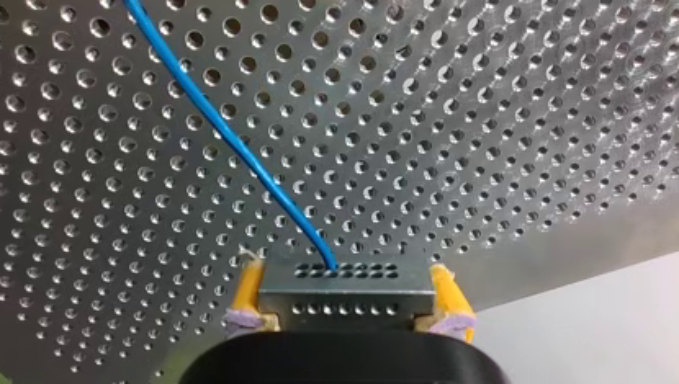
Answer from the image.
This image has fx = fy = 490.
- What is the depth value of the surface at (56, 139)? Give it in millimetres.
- 272 millimetres
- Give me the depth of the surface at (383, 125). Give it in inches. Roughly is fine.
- 12 inches
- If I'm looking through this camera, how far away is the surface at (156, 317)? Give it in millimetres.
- 350 millimetres
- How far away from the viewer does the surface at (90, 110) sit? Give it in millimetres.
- 265 millimetres
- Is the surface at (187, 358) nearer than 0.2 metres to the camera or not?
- no
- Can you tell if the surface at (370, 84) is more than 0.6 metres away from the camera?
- no
